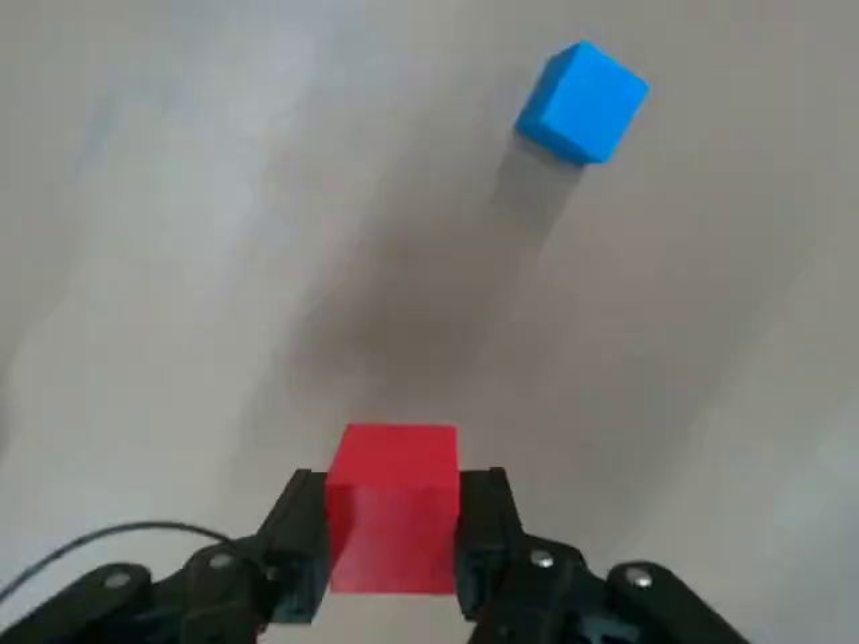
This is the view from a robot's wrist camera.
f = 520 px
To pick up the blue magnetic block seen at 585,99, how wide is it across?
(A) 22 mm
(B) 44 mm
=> B
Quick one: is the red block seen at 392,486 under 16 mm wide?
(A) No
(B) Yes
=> A
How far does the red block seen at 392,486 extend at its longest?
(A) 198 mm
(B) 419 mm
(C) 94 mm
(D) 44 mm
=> D
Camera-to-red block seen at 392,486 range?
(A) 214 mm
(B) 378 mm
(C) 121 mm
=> C
